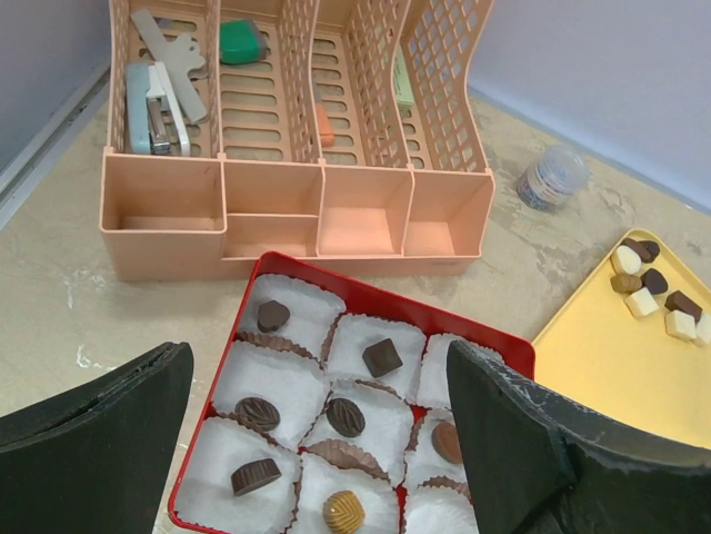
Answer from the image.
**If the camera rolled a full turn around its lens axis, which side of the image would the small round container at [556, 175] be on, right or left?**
right

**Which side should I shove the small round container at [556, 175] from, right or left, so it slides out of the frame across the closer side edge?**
left

